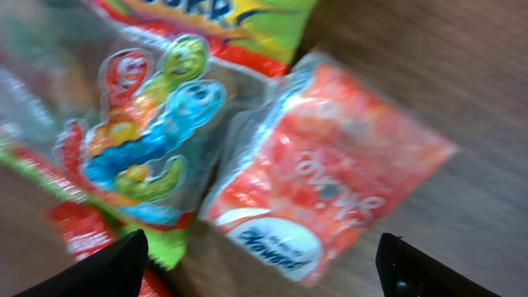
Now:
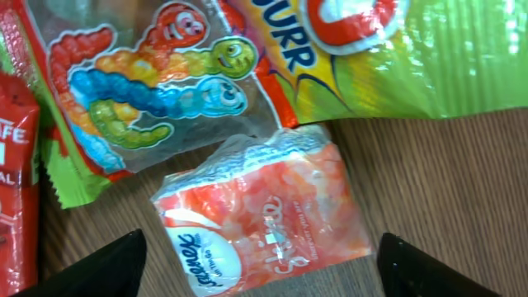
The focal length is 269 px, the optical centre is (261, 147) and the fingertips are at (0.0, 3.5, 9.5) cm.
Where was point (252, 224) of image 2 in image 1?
[298, 191]
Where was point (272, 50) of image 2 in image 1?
[203, 25]
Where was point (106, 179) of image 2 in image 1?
[177, 229]
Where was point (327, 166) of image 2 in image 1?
[330, 90]
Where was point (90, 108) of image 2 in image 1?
[116, 187]
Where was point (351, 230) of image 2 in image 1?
[408, 139]
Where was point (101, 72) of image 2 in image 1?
[98, 156]
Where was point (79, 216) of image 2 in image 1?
[192, 267]
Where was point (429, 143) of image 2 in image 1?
out of view
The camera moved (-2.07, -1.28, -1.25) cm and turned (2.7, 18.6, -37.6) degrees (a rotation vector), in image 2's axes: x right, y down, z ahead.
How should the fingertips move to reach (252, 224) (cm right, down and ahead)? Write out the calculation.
Match in image 1: (298, 191)
Lens distortion: small
Without the rotation = (298, 191) rotated by (-2.7, -18.6, 37.6) degrees = (176, 190)
Shift in x = 176 - 252 = -76 px
Pixels from centre = 176 - 261 = -85 px
Depth = (focal length * move right - pixels from centre * move ahead) / shift = (269 * (-2.07) - (-85) * (-1.25)) / (-76) = (-556.83 - 106.25) / (-76) = -663.08 / (-76) = 8.7 cm
Right of the camera = (x - centre x) * depth / focal length = (252 - 261) * 8.7 / 269 = -0.3 cm
Down from the camera = (y - centre y) * depth / focal length = (224 - 147) * 8.7 / 269 = 2.5 cm
Offset = (right, down, depth) - fingertips = (-0.3, 2.5, 8.7) - (0.0, 3.5, 9.5) = (-0.3, -1.0, -0.8) cm
Between the fingers? maybe
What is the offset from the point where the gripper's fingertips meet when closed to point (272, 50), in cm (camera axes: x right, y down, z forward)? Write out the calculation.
Match in image 1: (203, 25)
Lens distortion: small
Without the rotation = (203, 25) rotated by (-2.7, -18.6, 37.6) degrees = (204, -8)
Shift in x = 204 - 272 = -68 px
Pixels from centre = 204 - 261 = -57 px
Depth = (focal length * move right - pixels from centre * move ahead) / shift = (269 * (-2.07) - (-57) * (-1.25)) / (-68) = (-556.83 - 71.25) / (-68) = -628.08 / (-68) = 9.2 cm
Right of the camera = (x - centre x) * depth / focal length = (272 - 261) * 9.2 / 269 = 0.4 cm
Down from the camera = (y - centre y) * depth / focal length = (50 - 147) * 9.2 / 269 = -3.3 cm
Offset = (right, down, depth) - fingertips = (0.4, -3.3, 9.2) - (0.0, 3.5, 9.5) = (0.4, -6.8, -0.3) cm
Between the fingers? no
